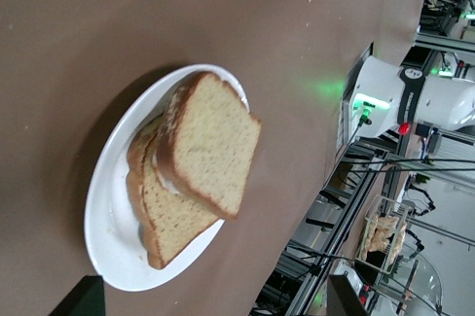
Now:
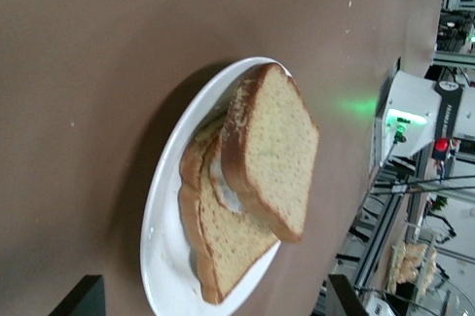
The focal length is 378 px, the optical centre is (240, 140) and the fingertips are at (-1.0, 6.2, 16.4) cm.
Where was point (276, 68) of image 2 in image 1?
[210, 76]
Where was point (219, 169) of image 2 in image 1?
[156, 162]
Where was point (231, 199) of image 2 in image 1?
[170, 185]
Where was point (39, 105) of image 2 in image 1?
out of view
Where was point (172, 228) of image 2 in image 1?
[121, 207]
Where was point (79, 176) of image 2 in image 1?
[34, 167]
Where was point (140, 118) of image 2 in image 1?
[88, 118]
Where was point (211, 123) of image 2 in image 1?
[155, 120]
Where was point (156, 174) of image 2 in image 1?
[97, 166]
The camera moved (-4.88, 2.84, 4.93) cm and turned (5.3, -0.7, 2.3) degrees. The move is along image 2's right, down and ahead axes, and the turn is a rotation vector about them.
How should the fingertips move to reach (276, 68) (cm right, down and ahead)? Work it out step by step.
Same point in image 1: (210, 76)
Lens distortion: small
Without the rotation = (210, 76) rotated by (-5.3, 0.7, -2.3) degrees = (213, 113)
Shift in x = 213 − 276 = -63 px
Pixels from centre = 213 − 240 = -27 px
Depth = (focal length × move right − pixels from centre × move ahead) / shift = (378 × (-4.88) − (-27) × 4.93) / (-63) = (-1844.64 − (-133.11)) / (-63) = -1711.53 / (-63) = 27.2 cm
Right of the camera = (x − centre x) × depth / focal length = (276 − 240) × 27.2 / 378 = 2.6 cm
Down from the camera = (y − centre y) × depth / focal length = (68 − 140) × 27.2 / 378 = -5.2 cm
Offset = (right, down, depth) − fingertips = (2.6, -5.2, 27.2) − (-1.0, 6.2, 16.4) = (3.6, -11.4, 10.8) cm
Between the fingers? no
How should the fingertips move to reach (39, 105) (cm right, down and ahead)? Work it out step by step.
Same point in image 1: out of view, so can't triangulate
Depth ≈ 17.8 cm
Right of the camera = (x − centre x) × depth / focal length = (39 − 240) × 17.8 / 378 = -9.5 cm
Down from the camera = (y − centre y) × depth / focal length = (105 − 140) × 17.8 / 378 = -1.6 cm
Offset = (right, down, depth) − fingertips = (-9.5, -1.6, 17.8) − (-1.0, 6.2, 16.4) = (-8.5, -7.8, 1.4) cm
Between the fingers? no
